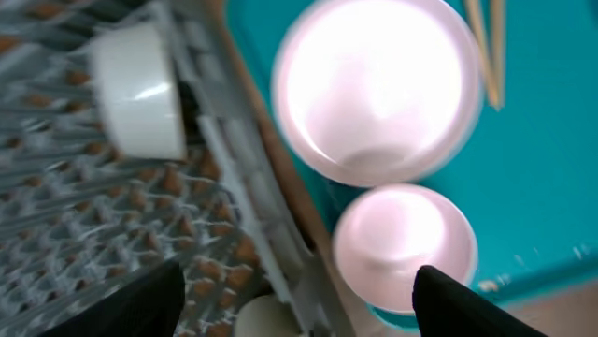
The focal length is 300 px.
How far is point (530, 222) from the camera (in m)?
0.29
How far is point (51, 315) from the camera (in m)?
0.39
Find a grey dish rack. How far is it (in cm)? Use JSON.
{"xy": [76, 215], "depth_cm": 36.8}
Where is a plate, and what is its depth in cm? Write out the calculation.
Pixel: (379, 89)
Opposite edges: (272, 94), (481, 94)
Span in pixels = 481 - 272 = 209 px
Physical span ≈ 18.9 cm
Depth = focal length × physical span / span in pixels = 300 × 18.9 / 209 = 27.1 cm
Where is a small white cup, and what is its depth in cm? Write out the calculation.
Pixel: (140, 89)
Opposite edges: (122, 27), (150, 158)
Span in pixels = √((150 - 122)² + (158 - 27)²) = 134 px
Physical span ≈ 9.8 cm
Depth = focal length × physical span / span in pixels = 300 × 9.8 / 134 = 21.9 cm
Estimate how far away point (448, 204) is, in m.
0.25
